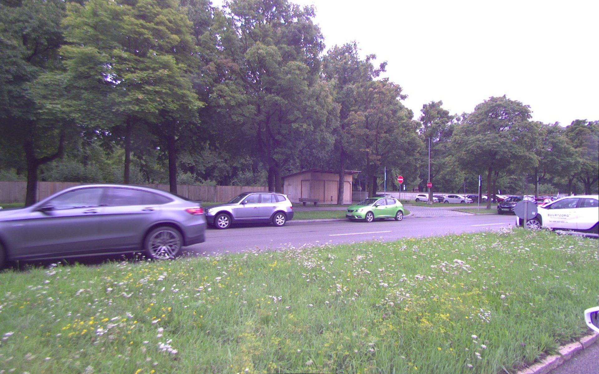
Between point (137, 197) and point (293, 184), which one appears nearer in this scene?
point (137, 197)

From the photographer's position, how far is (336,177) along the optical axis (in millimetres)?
36258

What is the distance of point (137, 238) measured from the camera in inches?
246

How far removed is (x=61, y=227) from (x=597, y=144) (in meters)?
53.0

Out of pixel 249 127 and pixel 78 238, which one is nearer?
pixel 78 238

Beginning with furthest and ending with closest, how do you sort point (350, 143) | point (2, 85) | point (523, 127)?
point (523, 127) > point (350, 143) > point (2, 85)

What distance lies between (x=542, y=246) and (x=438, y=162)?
120ft

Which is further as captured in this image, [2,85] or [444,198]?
[444,198]

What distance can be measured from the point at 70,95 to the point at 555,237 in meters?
17.2

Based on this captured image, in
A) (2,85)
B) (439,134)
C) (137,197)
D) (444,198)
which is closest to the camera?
(137,197)

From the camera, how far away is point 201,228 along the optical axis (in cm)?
687

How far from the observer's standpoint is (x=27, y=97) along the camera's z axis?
14316mm

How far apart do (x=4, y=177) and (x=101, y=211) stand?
28866 millimetres

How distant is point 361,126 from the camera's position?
21.6 metres

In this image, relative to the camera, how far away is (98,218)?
590 centimetres

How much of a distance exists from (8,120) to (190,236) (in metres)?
15.6

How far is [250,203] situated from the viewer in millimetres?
14095

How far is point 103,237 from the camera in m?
5.90

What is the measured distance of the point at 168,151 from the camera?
2230 centimetres

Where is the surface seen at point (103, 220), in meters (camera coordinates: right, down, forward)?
(-3.83, 0.58, 5.94)

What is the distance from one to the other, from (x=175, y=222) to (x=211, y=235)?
32.5 inches

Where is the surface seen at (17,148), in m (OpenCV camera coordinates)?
(-19.48, -2.65, 21.00)

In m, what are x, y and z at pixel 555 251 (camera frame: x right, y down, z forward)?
(5.13, 1.20, 6.21)
